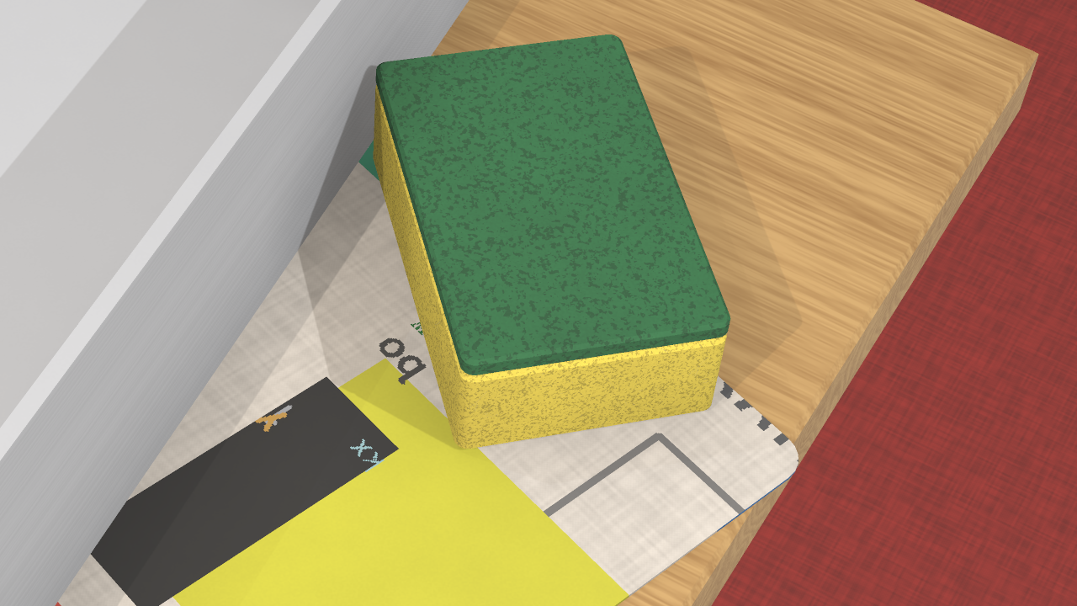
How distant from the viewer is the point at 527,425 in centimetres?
60.6

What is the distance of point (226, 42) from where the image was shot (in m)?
0.696

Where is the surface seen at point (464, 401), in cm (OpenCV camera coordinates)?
(-1.9, 2.5, 59.2)

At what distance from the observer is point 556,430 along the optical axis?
0.611m

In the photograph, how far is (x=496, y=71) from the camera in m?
0.646

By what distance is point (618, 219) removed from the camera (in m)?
0.614

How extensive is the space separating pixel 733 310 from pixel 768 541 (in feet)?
3.165

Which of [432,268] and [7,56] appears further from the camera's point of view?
[7,56]

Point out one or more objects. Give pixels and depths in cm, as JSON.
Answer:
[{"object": "sponge", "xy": [545, 241], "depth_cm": 60.7}]

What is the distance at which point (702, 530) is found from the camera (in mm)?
599

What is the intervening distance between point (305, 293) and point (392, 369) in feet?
0.117

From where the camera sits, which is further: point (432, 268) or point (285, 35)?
point (285, 35)

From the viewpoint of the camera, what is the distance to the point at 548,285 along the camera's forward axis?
0.598 meters

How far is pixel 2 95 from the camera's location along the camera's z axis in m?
0.675

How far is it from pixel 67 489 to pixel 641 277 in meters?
0.157

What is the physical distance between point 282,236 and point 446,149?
0.051m

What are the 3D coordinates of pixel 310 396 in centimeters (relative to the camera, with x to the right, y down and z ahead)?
(-6.1, 2.5, 61.7)
